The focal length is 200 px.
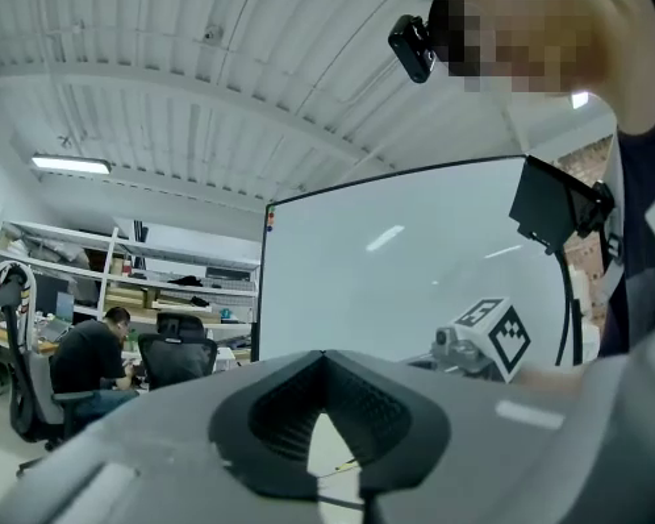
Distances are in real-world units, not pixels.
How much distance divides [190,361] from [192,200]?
8.389 feet

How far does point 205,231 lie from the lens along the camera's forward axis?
291.6 cm

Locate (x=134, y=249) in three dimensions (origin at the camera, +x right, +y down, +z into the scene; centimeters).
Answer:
(-233.1, -12.0, 182.9)

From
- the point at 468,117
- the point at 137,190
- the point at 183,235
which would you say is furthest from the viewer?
the point at 183,235

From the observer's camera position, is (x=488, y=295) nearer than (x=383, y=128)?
Yes

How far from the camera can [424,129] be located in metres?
1.682

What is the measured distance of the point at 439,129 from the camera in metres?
1.657

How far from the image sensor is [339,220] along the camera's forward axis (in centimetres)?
77.6

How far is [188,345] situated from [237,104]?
176.5cm

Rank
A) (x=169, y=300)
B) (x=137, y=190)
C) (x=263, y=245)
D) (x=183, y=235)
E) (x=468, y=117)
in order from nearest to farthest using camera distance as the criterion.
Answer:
(x=263, y=245) → (x=468, y=117) → (x=169, y=300) → (x=137, y=190) → (x=183, y=235)

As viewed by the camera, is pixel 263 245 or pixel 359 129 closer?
pixel 263 245

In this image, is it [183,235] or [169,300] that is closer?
[169,300]

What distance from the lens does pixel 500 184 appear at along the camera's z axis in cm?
56.7

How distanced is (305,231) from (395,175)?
428 millimetres

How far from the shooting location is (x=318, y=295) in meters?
0.741

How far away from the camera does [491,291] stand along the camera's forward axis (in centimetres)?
52.9

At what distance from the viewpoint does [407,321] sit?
611 mm

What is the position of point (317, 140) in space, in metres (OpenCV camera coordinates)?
(-0.083, -1.121, 1.647)

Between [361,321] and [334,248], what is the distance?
28.6 cm

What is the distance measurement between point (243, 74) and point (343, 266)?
1655mm

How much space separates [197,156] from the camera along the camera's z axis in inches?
72.88

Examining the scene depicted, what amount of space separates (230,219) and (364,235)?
2.908m

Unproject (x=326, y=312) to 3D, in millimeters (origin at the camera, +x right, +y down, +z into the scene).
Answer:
(-2, 184, 715)
